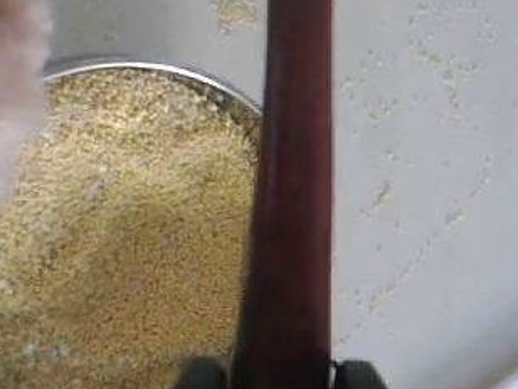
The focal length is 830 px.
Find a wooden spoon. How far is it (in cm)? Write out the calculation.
Location: (280, 383)
Edge pixels: (255, 209), (332, 213)
Size in pixels = √((332 - 255)² + (213 - 209)²) = 77 px
Actual size ≈ 1.0 cm
Depth = focal length · actual size / size in pixels = 830 · 1.0 / 77 = 10.8 cm
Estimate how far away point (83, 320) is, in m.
0.276
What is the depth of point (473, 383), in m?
0.434
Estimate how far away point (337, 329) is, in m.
0.380
